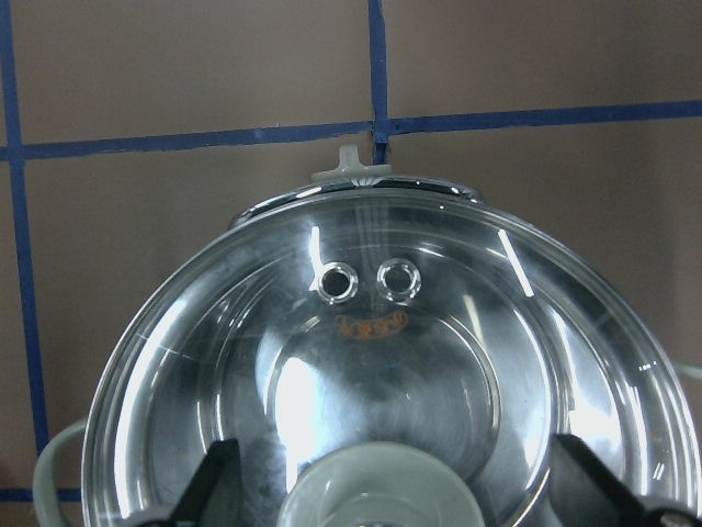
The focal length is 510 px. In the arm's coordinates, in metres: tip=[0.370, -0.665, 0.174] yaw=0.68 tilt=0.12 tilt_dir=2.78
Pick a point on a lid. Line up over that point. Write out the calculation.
Lid: at (391, 310)
Spot straight below the gripper: (389, 362)
Error right in the image ~ 0.002 m
Error up in the image ~ 0.031 m
Image right, in the arm's axes = (cos(yaw), sin(yaw)) = (cos(0.68), sin(0.68)) = (0.778, 0.629)
Image up, in the arm's axes = (-sin(yaw), cos(yaw)) = (-0.629, 0.778)
Move = error right * image right + error up * image up = 0.002 * (0.778, 0.629) + 0.031 * (-0.629, 0.778) = (-0.018, 0.025) m
Target = tip + move = (0.370, -0.665) + (-0.018, 0.025) = (0.352, -0.640) m
Length of the move = sqrt((-0.018)**2 + 0.025**2) = 0.031 m
Already lined up (within 0.02 m)? 0.031 >= 0.02, so no
